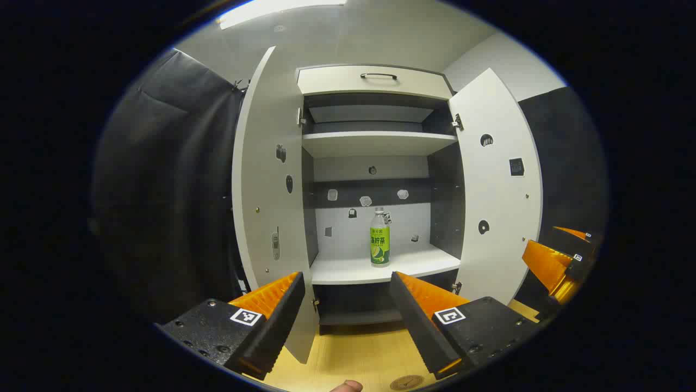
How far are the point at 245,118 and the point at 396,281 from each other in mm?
250

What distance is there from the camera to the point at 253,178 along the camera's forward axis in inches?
7.24

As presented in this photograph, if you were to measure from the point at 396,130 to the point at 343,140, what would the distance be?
34.4 centimetres

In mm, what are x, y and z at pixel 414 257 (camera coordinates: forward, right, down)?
(549, 236, 238)

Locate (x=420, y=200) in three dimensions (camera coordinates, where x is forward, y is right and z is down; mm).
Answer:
(688, 308, 11)

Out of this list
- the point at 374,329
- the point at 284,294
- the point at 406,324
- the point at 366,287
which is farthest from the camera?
the point at 366,287

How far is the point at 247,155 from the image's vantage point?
0.552 feet

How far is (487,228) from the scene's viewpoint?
0.318 m

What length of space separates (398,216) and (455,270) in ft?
1.104

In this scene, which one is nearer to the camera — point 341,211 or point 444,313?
point 444,313

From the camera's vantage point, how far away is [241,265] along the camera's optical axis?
0.668m

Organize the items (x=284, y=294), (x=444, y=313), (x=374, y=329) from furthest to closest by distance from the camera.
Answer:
1. (x=374, y=329)
2. (x=284, y=294)
3. (x=444, y=313)

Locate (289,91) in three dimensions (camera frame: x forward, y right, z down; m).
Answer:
(0.292, -0.124, -0.259)

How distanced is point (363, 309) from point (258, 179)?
58.6 cm

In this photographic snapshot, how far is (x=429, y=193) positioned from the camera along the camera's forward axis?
27.09 inches

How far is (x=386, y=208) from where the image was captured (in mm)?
687

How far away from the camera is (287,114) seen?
304mm

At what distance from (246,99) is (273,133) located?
88 millimetres

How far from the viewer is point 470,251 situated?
0.380 m

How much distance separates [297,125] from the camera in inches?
15.05

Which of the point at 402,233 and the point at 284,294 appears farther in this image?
the point at 402,233

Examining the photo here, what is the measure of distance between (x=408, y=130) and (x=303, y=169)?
509 millimetres

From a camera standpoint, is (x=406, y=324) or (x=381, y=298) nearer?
(x=406, y=324)
